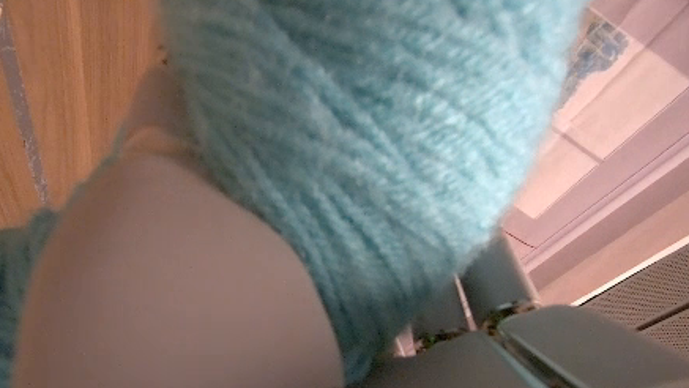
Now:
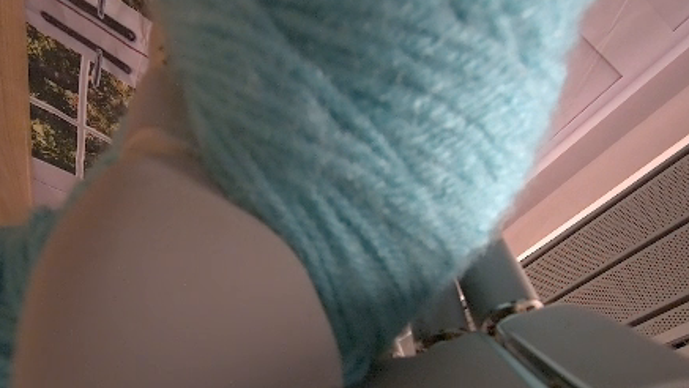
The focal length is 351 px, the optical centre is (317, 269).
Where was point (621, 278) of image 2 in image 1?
out of view
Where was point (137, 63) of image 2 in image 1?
hidden
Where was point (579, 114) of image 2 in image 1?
out of view
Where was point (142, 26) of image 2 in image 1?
hidden
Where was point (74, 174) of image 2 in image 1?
hidden
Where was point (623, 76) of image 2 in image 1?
out of view
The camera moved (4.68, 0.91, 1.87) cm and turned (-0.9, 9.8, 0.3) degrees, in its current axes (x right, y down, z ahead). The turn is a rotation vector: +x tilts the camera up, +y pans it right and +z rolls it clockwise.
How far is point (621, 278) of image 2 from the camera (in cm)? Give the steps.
Same point in image 1: out of view, so can't triangulate
Estimated depth: about 109.3 cm
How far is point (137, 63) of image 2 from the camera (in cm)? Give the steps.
Same point in image 1: hidden, so can't triangulate
Estimated depth: about 51.3 cm
